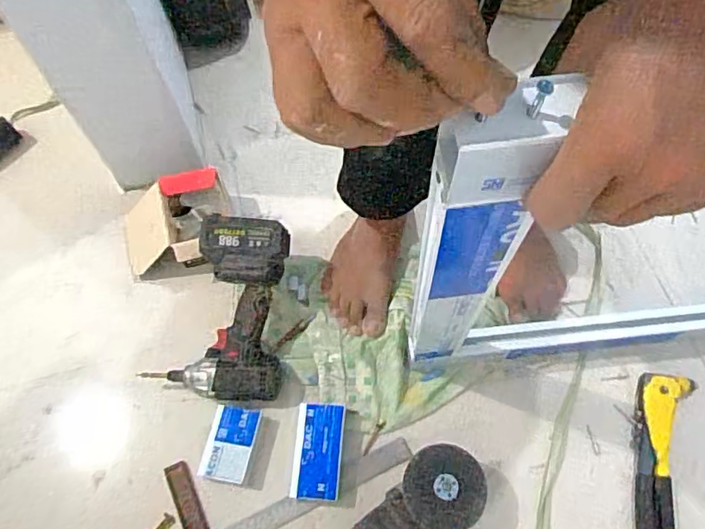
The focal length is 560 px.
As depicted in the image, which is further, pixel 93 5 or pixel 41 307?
pixel 41 307

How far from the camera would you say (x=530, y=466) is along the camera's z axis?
2.411ft

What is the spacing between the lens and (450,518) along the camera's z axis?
2.068ft

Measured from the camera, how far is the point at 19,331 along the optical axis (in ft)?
2.833

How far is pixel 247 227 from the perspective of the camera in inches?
29.85

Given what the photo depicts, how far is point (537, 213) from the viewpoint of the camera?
26.1 cm

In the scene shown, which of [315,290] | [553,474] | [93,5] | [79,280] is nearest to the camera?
[93,5]

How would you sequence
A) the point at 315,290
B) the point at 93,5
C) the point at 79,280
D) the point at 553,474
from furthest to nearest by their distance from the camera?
the point at 79,280 → the point at 315,290 → the point at 553,474 → the point at 93,5

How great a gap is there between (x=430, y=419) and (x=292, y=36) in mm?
634

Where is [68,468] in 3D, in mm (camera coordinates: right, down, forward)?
(-382, 275, 762)

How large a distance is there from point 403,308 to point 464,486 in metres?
0.269

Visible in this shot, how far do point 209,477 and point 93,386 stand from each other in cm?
24.1

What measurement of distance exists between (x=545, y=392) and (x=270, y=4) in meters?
0.686

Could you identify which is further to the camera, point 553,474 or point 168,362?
point 168,362

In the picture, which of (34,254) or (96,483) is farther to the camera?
(34,254)

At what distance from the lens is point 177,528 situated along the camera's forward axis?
704 millimetres

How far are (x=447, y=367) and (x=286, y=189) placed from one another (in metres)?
0.395

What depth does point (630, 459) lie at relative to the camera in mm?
721

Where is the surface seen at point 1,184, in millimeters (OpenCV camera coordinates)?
(-591, -134, 977)

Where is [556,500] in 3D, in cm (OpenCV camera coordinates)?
(26.9, 31.1, 71.2)

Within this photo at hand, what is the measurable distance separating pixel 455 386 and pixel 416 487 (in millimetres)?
180

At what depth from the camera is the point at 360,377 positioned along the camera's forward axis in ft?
2.565

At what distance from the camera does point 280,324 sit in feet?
2.735
